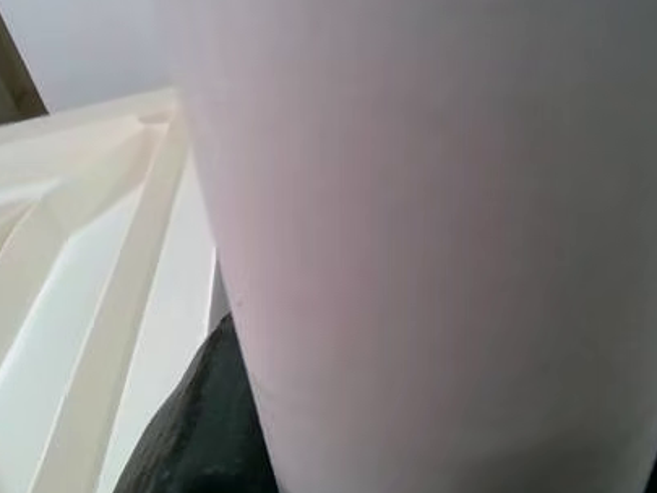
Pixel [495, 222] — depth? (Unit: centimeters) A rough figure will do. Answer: around 5 cm
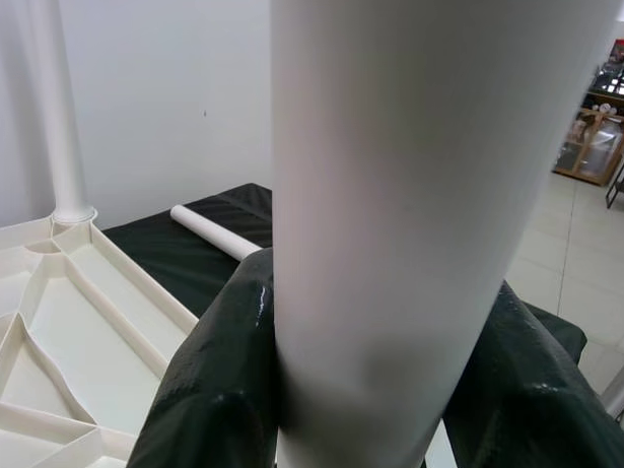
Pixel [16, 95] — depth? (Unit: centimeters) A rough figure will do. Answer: around 44 cm
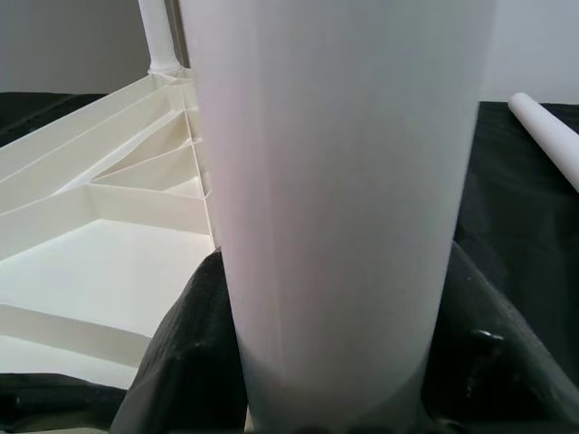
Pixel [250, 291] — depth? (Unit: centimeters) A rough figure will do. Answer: around 5 cm
